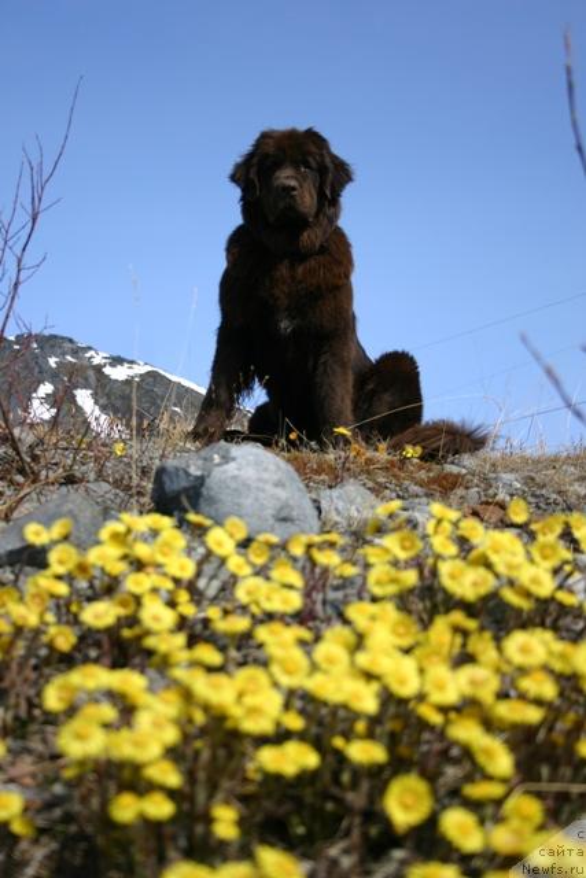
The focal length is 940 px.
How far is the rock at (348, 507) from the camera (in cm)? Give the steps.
Edge pixels: (317, 503), (379, 503)
Physical span: about 26.4 cm
Apparent span = 379 - 317 = 62 px
Distance from the camera = focal length * physical span / apparent span = 940 * 26.4 / 62 = 400.3 cm
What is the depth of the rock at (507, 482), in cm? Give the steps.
Edge pixels: (496, 485), (522, 485)
Physical span: about 14.1 cm
Apparent span = 522 - 496 = 26 px
Distance from the camera = focal length * physical span / apparent span = 940 * 14.1 / 26 = 509.8 cm
